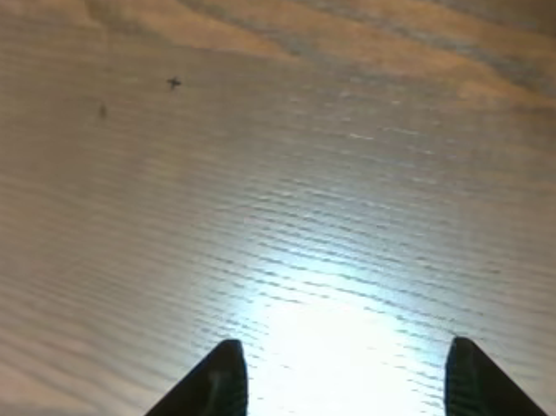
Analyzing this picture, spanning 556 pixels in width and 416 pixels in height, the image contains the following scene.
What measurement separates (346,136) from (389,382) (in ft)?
0.336

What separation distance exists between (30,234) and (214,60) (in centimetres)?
12.7

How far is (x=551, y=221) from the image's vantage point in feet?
0.619

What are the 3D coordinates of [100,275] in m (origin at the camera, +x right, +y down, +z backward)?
(-0.081, 0.031, -0.264)

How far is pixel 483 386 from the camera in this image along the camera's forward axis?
0.072 metres

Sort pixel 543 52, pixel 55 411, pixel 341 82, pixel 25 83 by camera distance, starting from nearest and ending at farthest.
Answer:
pixel 543 52
pixel 341 82
pixel 25 83
pixel 55 411

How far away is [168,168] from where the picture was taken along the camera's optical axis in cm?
24.2

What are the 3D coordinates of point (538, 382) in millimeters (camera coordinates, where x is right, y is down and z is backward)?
(101, 67, -199)

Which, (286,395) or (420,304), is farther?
(286,395)

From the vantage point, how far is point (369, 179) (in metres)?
0.211

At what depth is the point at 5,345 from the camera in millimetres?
291

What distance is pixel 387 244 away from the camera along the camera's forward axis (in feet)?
0.697

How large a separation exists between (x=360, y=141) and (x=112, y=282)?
13.5 cm

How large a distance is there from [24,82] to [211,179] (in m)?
0.104

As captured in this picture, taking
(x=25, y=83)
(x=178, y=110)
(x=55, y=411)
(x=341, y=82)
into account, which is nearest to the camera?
(x=341, y=82)

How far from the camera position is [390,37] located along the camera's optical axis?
20.0 cm

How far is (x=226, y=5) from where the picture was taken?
0.728 ft

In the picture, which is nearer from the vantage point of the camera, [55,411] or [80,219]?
[80,219]

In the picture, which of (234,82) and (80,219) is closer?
(234,82)

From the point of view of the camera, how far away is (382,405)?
223 millimetres

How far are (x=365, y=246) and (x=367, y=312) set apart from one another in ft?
0.091

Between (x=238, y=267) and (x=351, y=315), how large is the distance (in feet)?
0.173

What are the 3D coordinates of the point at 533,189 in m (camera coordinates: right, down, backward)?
(0.095, -0.007, -0.189)
